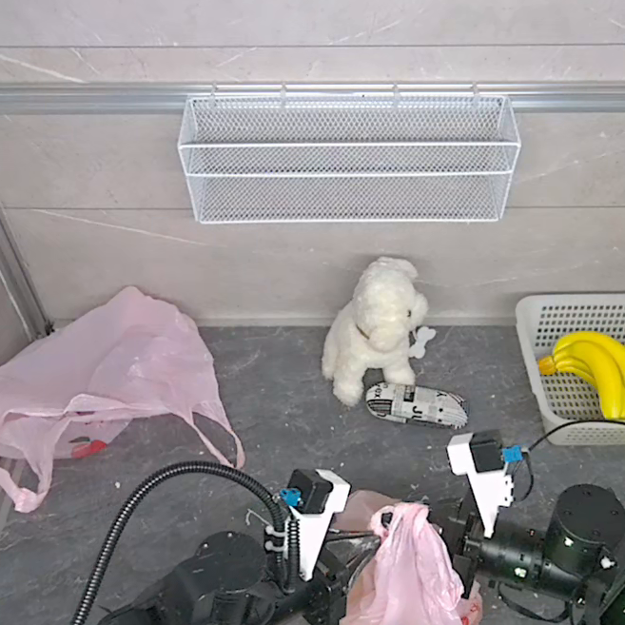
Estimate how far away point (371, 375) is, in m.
1.14
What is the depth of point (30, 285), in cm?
120.1
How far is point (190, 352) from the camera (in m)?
1.12
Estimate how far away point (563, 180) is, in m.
1.06
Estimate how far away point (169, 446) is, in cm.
107.2
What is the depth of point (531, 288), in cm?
118.1
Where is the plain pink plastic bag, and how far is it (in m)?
(68, 386), 1.025 m
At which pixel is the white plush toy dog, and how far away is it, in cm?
(374, 330), 99.4 cm
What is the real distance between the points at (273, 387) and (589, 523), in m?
0.66
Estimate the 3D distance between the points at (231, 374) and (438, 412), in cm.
35.4
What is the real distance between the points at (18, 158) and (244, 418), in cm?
50.9
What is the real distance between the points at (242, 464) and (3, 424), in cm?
33.1
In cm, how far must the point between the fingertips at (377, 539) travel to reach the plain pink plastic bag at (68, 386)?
56.7
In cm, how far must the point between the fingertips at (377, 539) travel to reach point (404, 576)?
5.0
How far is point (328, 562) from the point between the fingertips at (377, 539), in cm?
9.2
